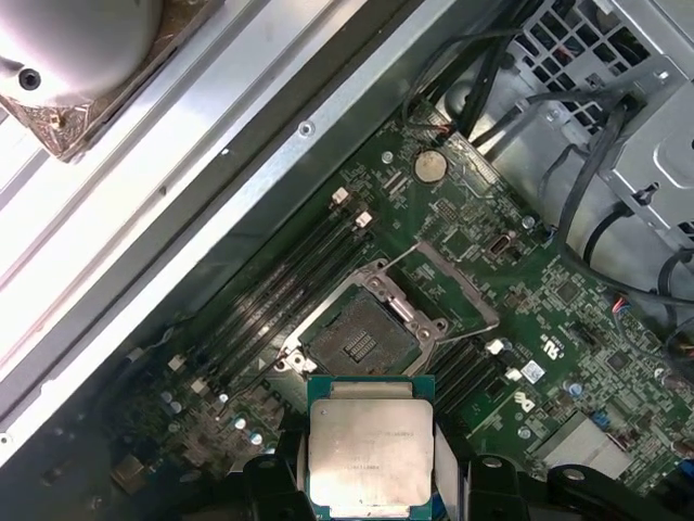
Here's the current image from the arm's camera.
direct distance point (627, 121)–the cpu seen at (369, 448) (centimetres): 20.1
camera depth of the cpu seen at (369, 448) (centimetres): 15.0
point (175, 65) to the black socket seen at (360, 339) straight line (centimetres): 23.1
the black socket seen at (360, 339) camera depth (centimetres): 28.5
